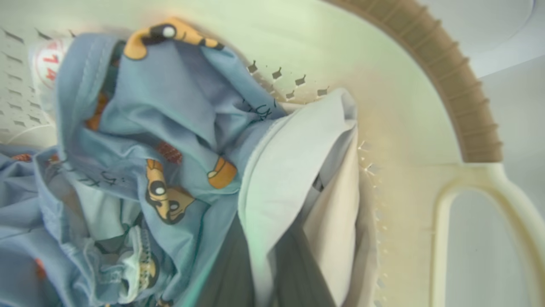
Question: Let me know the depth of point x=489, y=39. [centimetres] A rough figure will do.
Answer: I'd estimate 14 cm.

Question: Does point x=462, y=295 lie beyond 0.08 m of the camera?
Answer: yes

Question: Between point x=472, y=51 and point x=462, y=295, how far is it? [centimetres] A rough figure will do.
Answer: It comes to 23 cm.

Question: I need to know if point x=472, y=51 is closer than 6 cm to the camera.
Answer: no

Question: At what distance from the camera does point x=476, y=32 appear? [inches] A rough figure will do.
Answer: 5 in, roughly.

